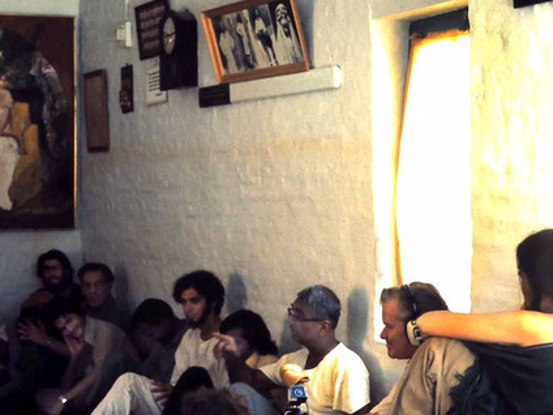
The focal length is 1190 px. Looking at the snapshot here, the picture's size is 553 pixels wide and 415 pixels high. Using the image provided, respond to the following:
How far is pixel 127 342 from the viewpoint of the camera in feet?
26.6

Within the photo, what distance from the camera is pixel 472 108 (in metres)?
4.95

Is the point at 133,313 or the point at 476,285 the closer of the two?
the point at 476,285

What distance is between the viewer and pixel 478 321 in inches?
172

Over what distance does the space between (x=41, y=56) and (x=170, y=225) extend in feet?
8.01

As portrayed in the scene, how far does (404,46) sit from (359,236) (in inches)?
40.5

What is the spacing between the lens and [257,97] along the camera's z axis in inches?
282

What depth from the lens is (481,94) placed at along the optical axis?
16.1 ft

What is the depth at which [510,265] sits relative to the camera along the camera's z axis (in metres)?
4.78

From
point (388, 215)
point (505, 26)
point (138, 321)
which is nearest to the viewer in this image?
point (505, 26)

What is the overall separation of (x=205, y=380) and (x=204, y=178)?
1851 mm

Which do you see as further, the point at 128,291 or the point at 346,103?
the point at 128,291

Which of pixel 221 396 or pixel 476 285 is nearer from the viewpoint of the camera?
pixel 221 396

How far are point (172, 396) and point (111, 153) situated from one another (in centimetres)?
340

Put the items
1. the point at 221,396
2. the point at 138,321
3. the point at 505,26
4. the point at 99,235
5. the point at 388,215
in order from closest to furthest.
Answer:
the point at 221,396 → the point at 505,26 → the point at 388,215 → the point at 138,321 → the point at 99,235

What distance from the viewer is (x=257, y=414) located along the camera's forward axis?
602 cm

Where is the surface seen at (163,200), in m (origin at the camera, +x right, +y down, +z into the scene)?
(-0.81, -0.05, 8.54)

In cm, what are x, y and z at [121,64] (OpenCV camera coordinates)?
(-120, -111, 923)

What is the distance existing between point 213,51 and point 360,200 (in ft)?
5.81

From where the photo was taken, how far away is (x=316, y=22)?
666 cm

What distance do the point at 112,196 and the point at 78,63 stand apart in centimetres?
135

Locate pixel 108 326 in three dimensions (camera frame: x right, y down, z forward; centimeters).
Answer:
(-115, 82, 810)

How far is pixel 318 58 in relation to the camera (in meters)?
6.64
